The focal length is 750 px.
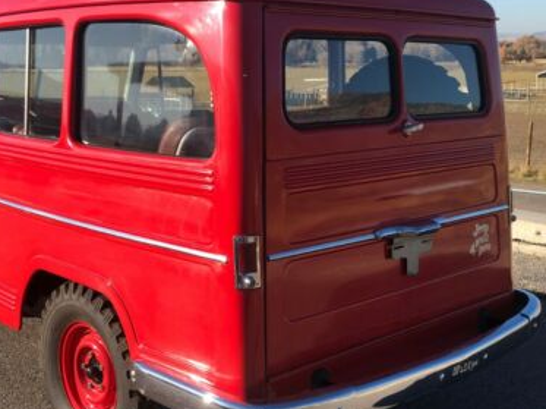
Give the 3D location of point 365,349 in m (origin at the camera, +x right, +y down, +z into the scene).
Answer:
(0.39, 0.62, 3.21)

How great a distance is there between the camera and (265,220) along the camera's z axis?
2711 millimetres

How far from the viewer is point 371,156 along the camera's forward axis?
312 centimetres

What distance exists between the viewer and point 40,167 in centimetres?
341

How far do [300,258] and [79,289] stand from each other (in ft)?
3.52

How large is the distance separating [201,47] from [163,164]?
1.51ft

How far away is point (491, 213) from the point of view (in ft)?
12.5

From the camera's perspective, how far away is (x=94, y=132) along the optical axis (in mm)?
3216

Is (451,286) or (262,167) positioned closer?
(262,167)

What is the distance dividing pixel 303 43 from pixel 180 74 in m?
0.49

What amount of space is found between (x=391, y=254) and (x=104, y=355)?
1.35m

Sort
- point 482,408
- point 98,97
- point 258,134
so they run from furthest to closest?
point 482,408, point 98,97, point 258,134

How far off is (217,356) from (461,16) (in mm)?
2027

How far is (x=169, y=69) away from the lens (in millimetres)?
2952

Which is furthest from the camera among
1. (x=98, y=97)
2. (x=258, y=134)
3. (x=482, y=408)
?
(x=482, y=408)

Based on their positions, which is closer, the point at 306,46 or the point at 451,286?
the point at 306,46

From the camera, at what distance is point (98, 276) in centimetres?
312

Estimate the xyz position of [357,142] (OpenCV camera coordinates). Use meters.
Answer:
(0.34, -0.25, 3.08)

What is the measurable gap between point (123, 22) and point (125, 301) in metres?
1.15

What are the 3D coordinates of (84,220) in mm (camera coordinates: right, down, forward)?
(-815, 69, 3175)

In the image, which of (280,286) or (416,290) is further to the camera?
(416,290)

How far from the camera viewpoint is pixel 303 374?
2.94m

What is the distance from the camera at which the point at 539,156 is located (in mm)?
18572
